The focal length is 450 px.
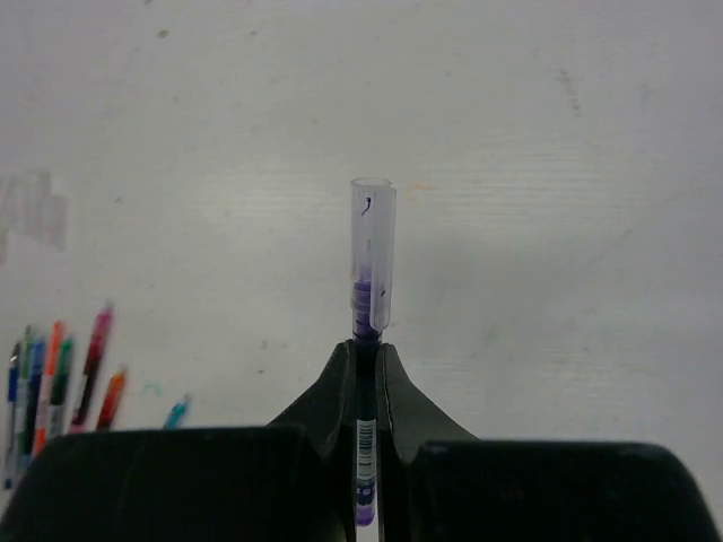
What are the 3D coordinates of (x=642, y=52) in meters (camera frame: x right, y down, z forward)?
(0.148, -0.123, 0.239)

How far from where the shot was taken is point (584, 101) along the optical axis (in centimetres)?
24.9

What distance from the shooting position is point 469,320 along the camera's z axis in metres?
0.278

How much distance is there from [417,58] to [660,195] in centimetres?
16.1

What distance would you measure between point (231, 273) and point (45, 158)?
18.6cm

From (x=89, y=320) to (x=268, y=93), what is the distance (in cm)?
23.0

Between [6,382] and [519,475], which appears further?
[6,382]

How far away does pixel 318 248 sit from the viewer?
29.8 cm

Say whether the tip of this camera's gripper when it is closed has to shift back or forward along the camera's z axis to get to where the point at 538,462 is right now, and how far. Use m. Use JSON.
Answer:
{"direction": "back", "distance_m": 0.117}

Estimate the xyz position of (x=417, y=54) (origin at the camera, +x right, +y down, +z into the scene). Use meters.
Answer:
(0.029, -0.136, 0.269)

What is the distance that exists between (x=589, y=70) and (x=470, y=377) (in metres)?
0.192

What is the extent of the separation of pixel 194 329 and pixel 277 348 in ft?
0.222

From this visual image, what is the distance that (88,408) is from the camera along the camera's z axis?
362mm

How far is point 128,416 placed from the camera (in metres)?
0.354

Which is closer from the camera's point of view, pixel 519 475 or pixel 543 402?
pixel 519 475

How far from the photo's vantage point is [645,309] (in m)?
0.252

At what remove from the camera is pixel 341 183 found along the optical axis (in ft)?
0.950

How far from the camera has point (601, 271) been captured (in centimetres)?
25.6

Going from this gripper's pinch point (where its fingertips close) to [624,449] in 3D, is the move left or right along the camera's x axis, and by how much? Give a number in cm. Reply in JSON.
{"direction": "right", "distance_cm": 2.1}

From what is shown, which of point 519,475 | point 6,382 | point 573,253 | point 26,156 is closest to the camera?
point 519,475

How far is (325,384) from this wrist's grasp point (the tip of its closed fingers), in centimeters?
4.7

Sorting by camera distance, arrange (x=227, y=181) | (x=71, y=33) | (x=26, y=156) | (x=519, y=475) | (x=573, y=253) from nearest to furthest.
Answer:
(x=519, y=475)
(x=573, y=253)
(x=227, y=181)
(x=71, y=33)
(x=26, y=156)

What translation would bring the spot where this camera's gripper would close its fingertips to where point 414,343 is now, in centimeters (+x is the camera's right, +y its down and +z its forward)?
(3.0, 2.5, 13.9)

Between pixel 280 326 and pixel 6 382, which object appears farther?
pixel 6 382

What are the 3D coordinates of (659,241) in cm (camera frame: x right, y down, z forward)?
(16.2, -2.1, 24.6)

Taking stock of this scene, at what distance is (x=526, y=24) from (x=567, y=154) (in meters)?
0.078

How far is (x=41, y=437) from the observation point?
1.216 feet
